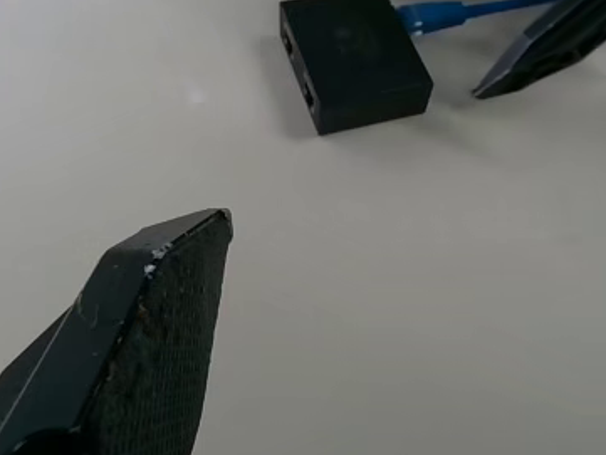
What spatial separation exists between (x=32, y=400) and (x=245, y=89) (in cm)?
19.3

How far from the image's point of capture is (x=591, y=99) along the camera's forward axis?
237mm

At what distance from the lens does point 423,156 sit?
9.02 inches

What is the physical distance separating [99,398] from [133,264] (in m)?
0.018

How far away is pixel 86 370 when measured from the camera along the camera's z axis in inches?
2.53

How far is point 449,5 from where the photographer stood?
24.9 centimetres

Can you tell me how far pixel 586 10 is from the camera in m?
0.216

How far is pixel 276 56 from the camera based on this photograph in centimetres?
25.3

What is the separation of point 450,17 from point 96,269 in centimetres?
20.9

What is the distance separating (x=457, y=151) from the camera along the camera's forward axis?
23.0 centimetres

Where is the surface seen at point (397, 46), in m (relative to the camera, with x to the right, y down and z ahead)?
(0.034, -0.066, 0.236)

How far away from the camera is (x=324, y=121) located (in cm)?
22.8

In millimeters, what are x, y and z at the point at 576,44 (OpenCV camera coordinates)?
(96, -64, 221)

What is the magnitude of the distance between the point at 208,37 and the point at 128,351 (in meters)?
0.209

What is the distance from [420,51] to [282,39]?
0.054 m

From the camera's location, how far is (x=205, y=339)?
0.091 metres

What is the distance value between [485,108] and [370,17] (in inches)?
2.16

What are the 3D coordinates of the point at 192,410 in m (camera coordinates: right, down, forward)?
(-0.013, 0.022, 0.084)
